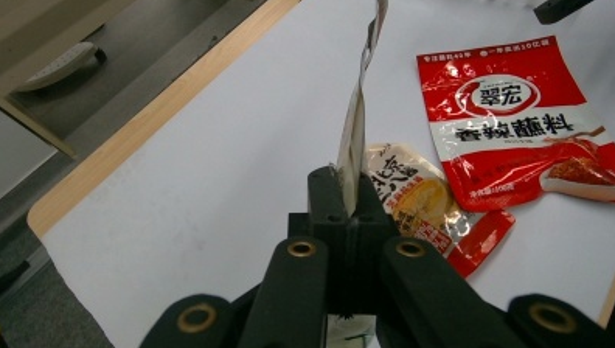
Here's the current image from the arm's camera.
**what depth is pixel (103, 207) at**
41 centimetres

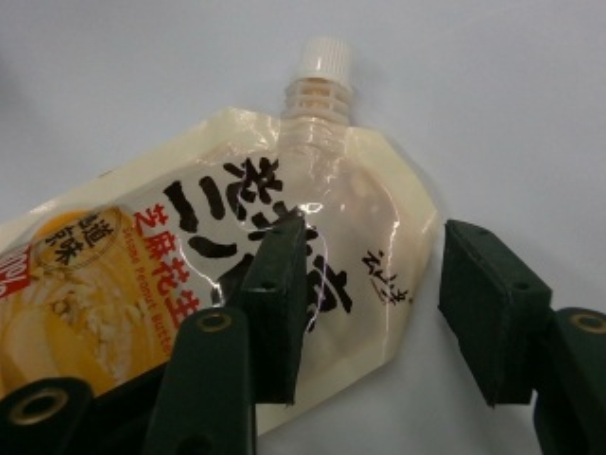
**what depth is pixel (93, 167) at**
15 centimetres

